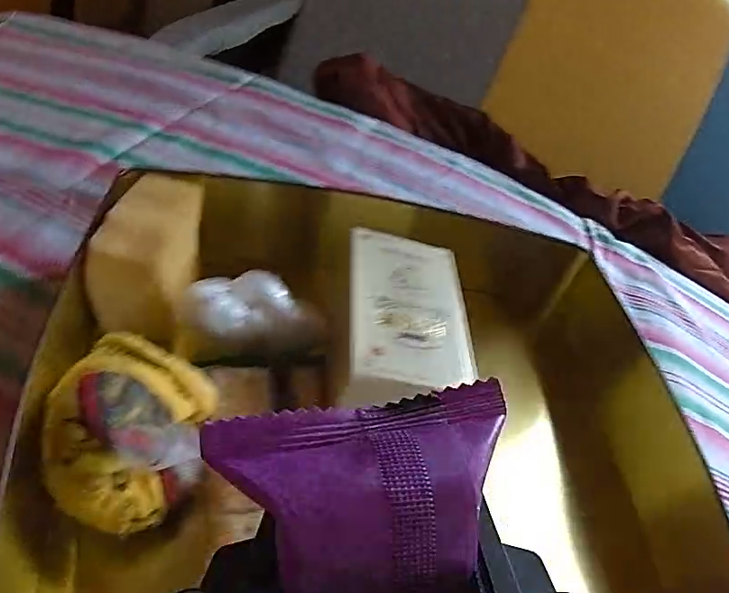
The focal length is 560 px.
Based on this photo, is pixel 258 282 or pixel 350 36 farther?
pixel 350 36

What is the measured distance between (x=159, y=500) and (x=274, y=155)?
0.292 metres

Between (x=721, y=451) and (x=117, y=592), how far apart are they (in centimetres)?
36.1

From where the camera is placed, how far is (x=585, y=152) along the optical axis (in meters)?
0.932

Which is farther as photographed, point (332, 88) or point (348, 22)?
point (348, 22)

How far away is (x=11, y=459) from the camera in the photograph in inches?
5.12

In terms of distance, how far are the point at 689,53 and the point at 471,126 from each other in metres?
0.590

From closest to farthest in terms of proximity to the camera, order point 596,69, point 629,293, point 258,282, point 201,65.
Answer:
point 258,282 < point 629,293 < point 201,65 < point 596,69

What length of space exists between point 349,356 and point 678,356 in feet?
0.983

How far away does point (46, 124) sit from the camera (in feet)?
1.176

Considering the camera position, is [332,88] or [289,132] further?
[332,88]

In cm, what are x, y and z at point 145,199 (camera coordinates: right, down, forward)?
(-9.7, -4.5, 23.2)

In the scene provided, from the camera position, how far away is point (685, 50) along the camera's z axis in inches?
32.30

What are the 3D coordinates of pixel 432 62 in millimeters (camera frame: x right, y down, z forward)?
(118, -419, 923)

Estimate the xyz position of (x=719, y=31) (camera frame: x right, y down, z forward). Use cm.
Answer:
(65.3, -51.7, 79.5)

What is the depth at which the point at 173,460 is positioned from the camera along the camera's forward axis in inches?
6.71

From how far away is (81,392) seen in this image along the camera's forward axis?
0.488 feet

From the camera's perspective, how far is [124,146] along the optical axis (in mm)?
360

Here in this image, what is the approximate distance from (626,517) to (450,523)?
211 millimetres

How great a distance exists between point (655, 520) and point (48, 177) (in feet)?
1.331

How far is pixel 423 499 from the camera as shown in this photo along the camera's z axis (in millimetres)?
86

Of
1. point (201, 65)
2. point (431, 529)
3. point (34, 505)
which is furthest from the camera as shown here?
point (201, 65)

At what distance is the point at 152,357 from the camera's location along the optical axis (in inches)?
7.16
